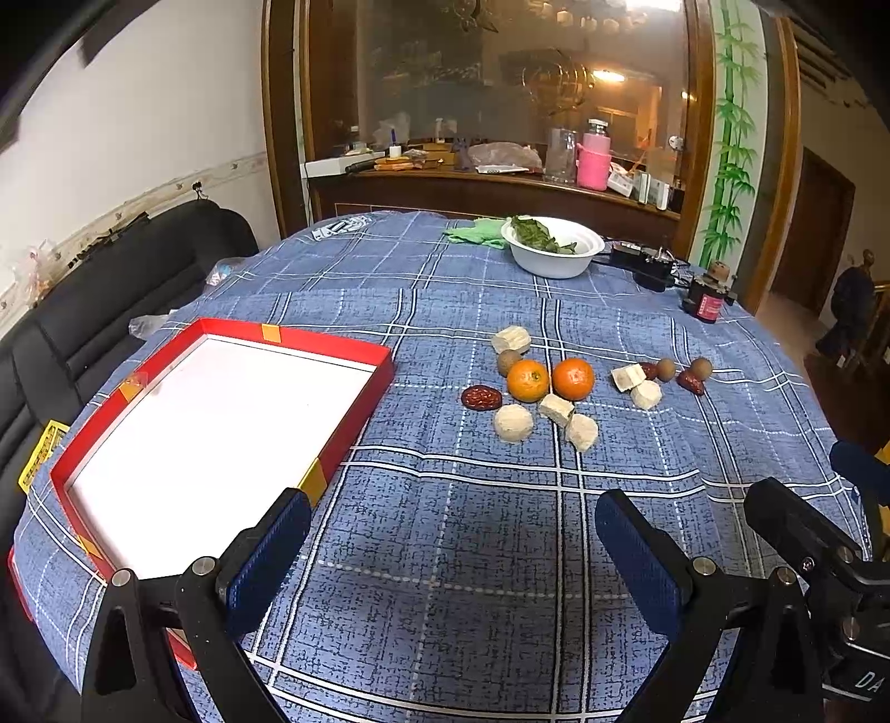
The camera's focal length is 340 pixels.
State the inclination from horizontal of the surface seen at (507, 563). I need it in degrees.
0 degrees
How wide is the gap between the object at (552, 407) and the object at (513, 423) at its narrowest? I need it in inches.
0.7 in
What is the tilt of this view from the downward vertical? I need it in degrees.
52 degrees
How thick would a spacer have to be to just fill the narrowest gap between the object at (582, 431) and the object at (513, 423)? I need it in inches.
1.1 in
